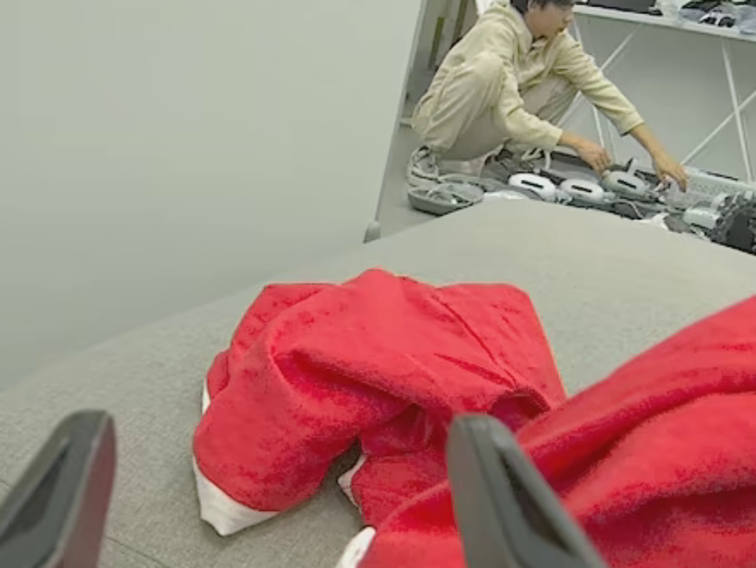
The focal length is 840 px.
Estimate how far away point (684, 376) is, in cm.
13.4
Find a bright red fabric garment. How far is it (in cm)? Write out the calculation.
Pixel: (372, 356)
Opposite edges: (200, 423), (555, 368)
Size in the image = √((555 - 200)² + (423 - 368)²) = 359 px
Real size ≈ 17.0 cm
Depth = focal length × real size / size in the image = 840 × 17.0 / 359 = 39.8 cm
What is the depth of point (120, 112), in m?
0.86
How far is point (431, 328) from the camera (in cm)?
39.8
